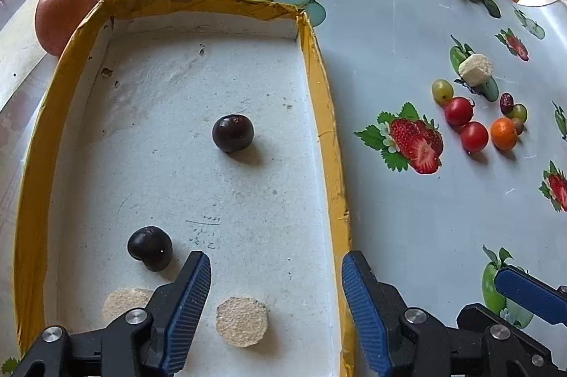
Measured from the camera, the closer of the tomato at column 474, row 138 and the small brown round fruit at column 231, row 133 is the small brown round fruit.
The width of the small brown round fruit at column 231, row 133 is 3 centimeters.
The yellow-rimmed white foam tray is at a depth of 20 centimeters.
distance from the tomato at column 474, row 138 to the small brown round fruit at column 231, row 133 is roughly 23 centimeters
